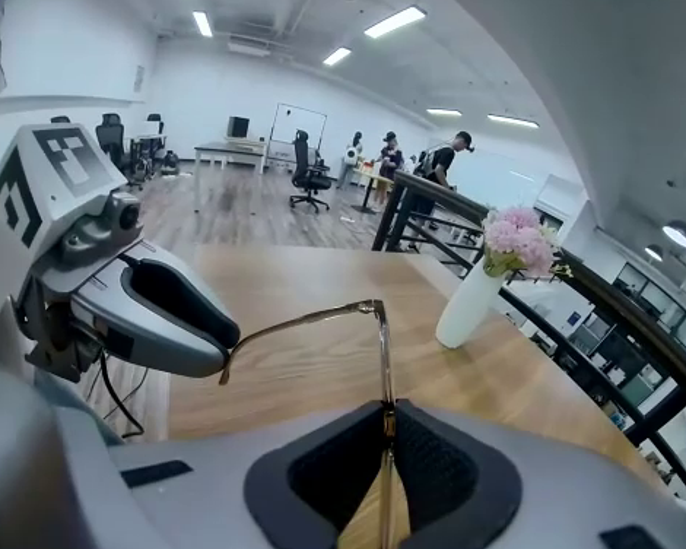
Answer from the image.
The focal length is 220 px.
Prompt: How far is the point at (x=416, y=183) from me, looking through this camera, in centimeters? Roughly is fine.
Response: It's roughly 104 cm from the lens.

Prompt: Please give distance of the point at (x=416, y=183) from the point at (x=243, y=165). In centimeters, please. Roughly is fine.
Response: 585 cm or so.

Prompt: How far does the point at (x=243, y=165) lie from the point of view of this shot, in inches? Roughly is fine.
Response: The camera is 215 in from the point at (x=243, y=165).

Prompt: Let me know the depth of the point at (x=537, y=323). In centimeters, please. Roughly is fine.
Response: Roughly 55 cm from the viewpoint.

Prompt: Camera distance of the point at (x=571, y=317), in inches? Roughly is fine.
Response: The point at (x=571, y=317) sits about 132 in away.

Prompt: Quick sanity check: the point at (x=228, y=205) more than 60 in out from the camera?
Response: Yep.

